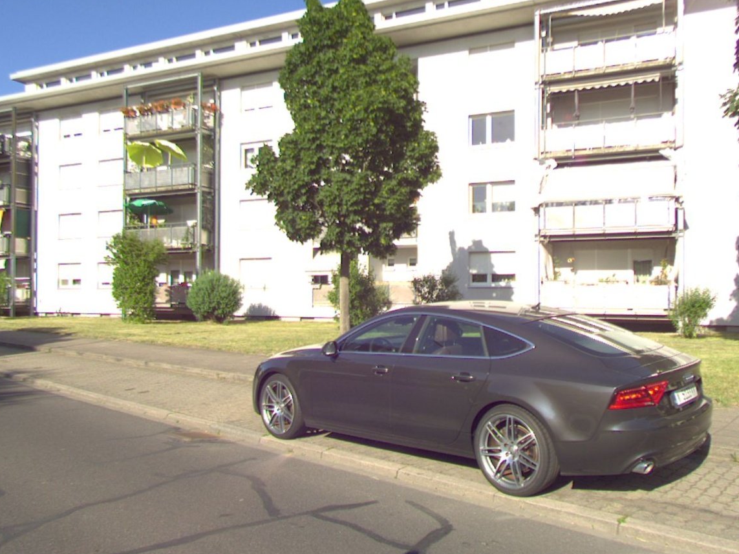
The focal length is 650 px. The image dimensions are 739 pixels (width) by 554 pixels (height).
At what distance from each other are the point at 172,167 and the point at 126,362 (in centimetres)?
2238

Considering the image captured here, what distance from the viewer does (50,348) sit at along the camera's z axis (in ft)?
59.9

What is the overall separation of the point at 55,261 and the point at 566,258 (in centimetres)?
2880

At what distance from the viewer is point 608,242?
22.1 metres

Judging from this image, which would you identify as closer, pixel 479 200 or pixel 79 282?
pixel 479 200

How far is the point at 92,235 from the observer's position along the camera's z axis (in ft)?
120

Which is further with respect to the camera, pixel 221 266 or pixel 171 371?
pixel 221 266

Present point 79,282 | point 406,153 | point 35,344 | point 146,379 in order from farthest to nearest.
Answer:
1. point 79,282
2. point 35,344
3. point 406,153
4. point 146,379

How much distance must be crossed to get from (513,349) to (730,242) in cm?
1990

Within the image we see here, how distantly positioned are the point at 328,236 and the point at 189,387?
497 centimetres

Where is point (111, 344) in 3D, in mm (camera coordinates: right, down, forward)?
(-7062, 1819, 18203)

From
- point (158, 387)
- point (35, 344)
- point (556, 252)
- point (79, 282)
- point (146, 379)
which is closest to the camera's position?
point (158, 387)

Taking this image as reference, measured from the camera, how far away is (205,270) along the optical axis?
110 ft

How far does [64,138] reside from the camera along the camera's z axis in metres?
38.2

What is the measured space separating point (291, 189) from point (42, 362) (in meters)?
7.14

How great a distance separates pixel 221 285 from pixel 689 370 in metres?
24.6

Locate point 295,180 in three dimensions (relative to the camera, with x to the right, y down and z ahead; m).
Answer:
(-1.59, -2.07, 14.28)

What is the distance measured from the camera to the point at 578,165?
894 inches

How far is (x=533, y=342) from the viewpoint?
16.3 ft

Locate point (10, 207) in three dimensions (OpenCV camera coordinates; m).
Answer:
(-20.23, -3.85, 37.70)

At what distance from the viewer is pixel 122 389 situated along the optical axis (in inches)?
448

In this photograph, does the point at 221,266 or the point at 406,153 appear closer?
the point at 406,153

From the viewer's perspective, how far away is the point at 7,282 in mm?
34834
